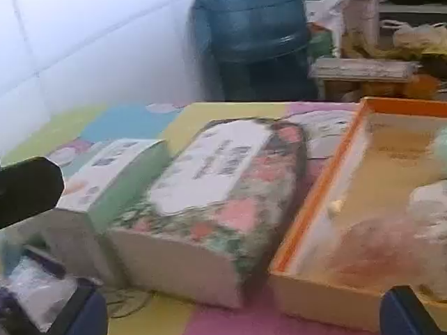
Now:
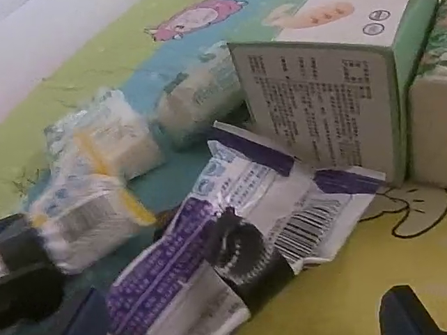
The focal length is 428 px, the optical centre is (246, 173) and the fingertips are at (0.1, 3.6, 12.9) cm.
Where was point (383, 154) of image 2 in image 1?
[105, 269]
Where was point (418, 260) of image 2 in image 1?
[117, 331]
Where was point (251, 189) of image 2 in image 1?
[35, 285]
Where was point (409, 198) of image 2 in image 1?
[126, 295]
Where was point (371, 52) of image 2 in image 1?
[79, 214]
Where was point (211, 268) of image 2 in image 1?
[2, 324]
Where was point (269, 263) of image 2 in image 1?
[26, 324]
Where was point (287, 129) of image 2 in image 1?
[61, 252]
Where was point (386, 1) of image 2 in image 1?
[103, 180]
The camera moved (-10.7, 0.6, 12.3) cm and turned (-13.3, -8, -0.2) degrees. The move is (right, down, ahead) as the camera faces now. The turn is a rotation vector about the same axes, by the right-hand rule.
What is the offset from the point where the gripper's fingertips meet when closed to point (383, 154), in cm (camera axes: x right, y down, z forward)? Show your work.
Same point in image 1: (105, 269)
Lens distortion: too large to triangulate
Estimated depth: about 16.0 cm
Right of the camera: about 5.3 cm
Down from the camera: about -0.7 cm
Offset = (right, down, depth) - fingertips = (5.3, -0.7, 16.0) - (0.1, 3.6, 12.9) = (5.2, -4.3, 3.1) cm
Would closing now pinch that exact spot? no
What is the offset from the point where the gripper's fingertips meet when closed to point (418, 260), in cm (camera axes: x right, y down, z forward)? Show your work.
Same point in image 1: (117, 331)
Lens distortion: too large to triangulate
Estimated depth: about 14.5 cm
Right of the camera: about 6.3 cm
Down from the camera: about 3.2 cm
Offset = (right, down, depth) - fingertips = (6.3, 3.2, 14.5) - (0.1, 3.6, 12.9) = (6.2, -0.4, 1.6) cm
Would closing now pinch that exact spot? no
